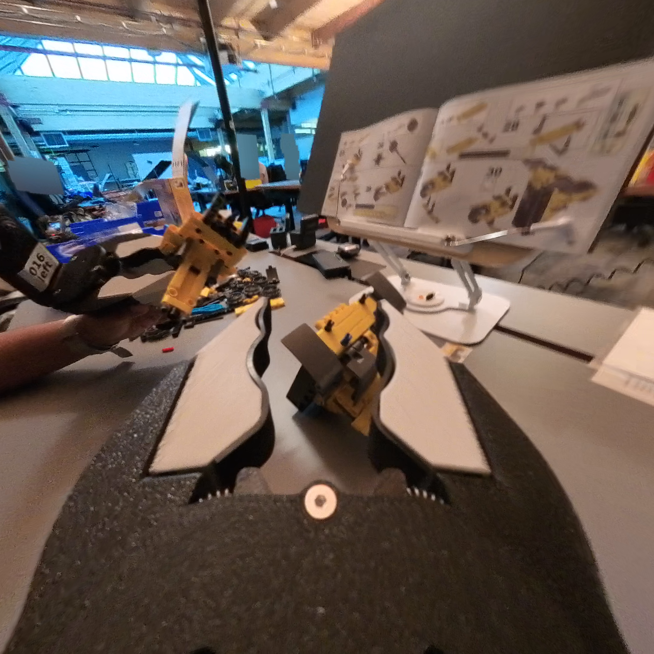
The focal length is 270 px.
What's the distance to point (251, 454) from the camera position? About 6.8 cm from the camera.
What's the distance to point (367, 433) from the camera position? About 22.1 cm from the camera.
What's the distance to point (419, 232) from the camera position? About 31.4 cm from the camera.
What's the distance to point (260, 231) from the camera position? About 395.4 cm from the camera.
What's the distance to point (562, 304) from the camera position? About 42.8 cm from the camera.
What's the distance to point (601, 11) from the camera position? About 20.3 cm from the camera.
